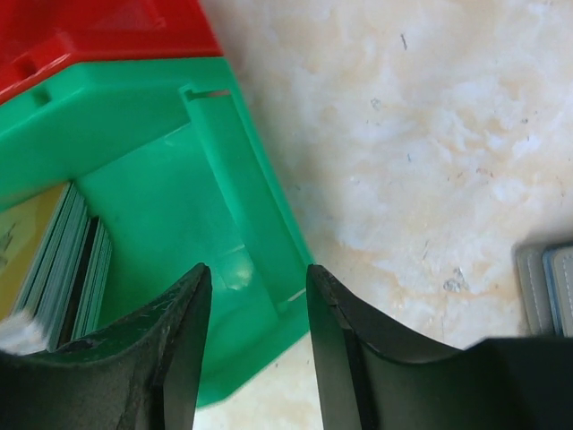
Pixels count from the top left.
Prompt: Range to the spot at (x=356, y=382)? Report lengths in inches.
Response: approximately 2.8 in

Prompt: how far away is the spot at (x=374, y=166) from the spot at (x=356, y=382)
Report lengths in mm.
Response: approximately 135 mm

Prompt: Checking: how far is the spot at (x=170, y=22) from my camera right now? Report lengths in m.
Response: approximately 0.155 m

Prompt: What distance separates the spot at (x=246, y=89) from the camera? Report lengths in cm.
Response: approximately 19.4 cm

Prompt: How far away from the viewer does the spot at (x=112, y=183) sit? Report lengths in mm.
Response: approximately 203 mm

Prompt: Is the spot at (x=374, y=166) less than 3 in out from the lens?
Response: nope

